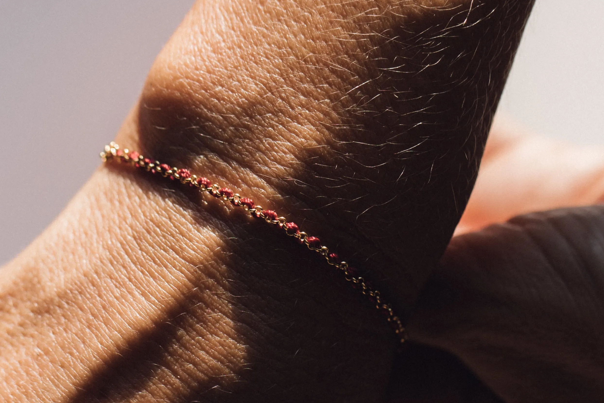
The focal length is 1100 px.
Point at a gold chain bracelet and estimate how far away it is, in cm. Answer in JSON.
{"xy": [262, 216], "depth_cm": 18.1}
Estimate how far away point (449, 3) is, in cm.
17.9
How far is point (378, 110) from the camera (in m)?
0.181
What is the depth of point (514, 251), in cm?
20.8
